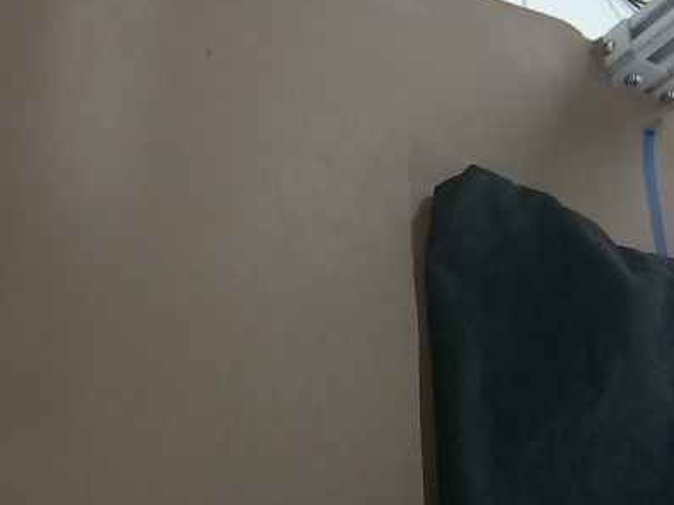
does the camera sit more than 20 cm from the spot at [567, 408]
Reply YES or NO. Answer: YES.
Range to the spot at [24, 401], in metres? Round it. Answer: Approximately 0.27 m.
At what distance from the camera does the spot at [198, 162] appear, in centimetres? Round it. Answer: Approximately 34 cm.
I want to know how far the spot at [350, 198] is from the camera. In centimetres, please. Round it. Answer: Approximately 37 cm.
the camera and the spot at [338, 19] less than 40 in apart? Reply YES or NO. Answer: YES.
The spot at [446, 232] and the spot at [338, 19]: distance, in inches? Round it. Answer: Approximately 5 in.
